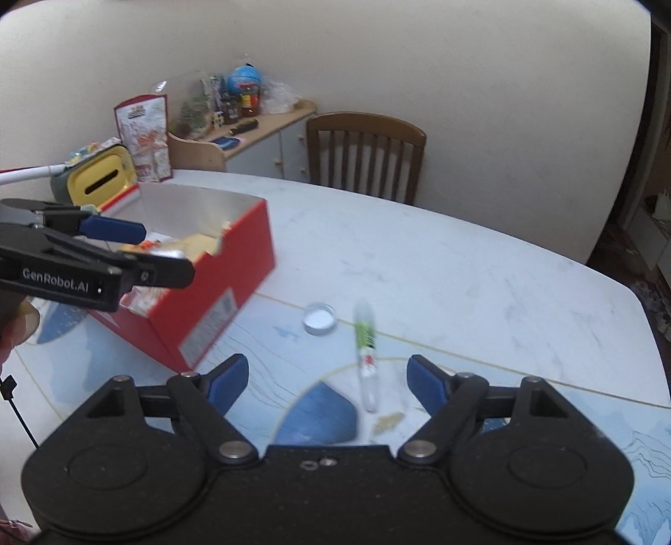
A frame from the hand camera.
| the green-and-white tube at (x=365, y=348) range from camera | 0.322 metres |
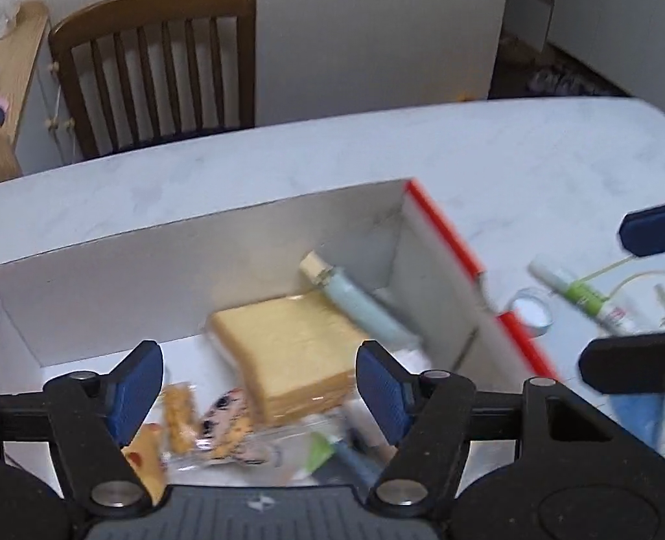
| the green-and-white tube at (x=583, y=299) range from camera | 0.379 metres |
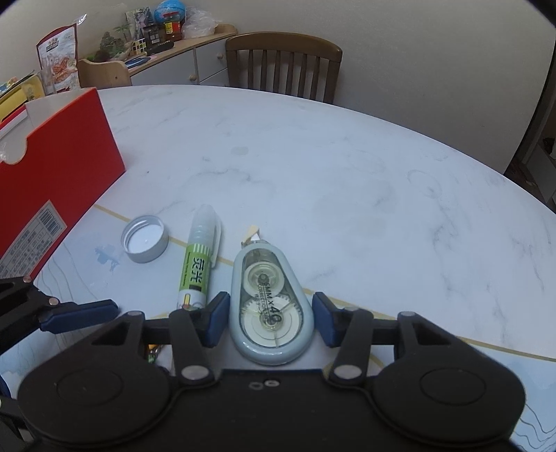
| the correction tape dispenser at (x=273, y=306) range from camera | 0.138 metres |
